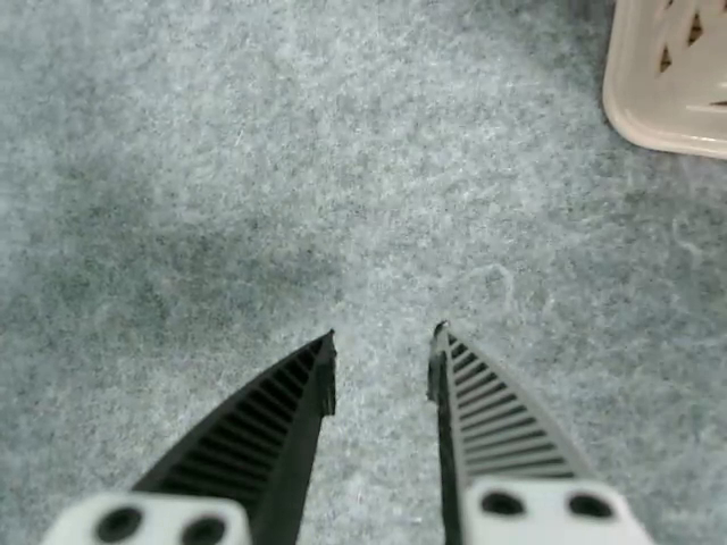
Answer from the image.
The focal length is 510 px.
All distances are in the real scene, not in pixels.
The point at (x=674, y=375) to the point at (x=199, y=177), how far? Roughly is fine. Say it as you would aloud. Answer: one hundred sixty-eight millimetres
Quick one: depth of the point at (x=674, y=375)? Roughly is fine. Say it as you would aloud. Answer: one hundred sixty millimetres
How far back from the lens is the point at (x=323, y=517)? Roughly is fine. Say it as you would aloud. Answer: one hundred sixty-eight millimetres
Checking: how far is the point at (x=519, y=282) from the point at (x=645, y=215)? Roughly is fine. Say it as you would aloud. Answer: forty-four millimetres
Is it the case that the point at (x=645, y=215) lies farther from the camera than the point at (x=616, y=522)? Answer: yes
